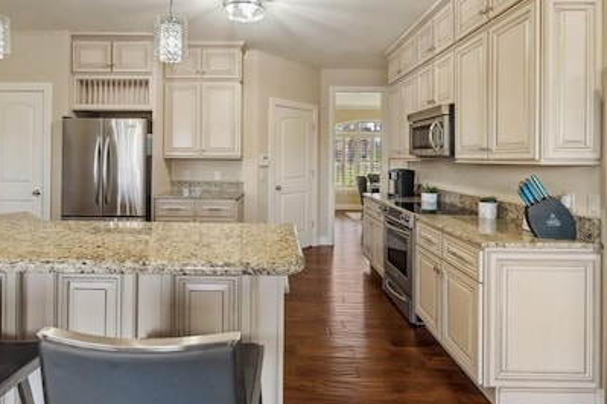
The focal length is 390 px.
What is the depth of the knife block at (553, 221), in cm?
212.7
